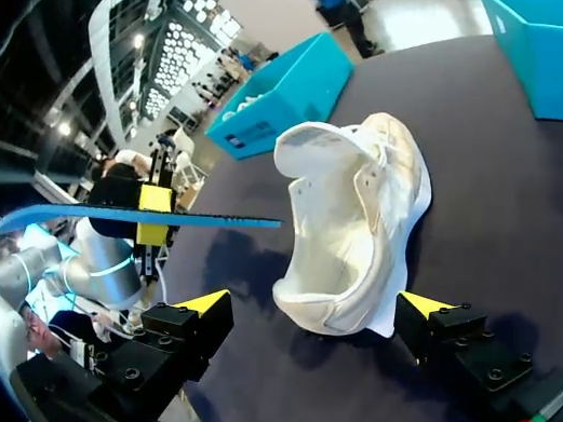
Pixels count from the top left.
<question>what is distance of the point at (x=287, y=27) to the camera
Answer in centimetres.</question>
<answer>435.6 cm</answer>
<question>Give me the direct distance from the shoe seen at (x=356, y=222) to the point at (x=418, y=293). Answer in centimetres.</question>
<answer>10.0 cm</answer>
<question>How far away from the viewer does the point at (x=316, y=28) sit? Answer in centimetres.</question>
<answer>414.9 cm</answer>
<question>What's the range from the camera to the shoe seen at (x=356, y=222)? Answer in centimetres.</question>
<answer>22.8 cm</answer>
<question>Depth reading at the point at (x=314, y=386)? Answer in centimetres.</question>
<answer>20.6 cm</answer>
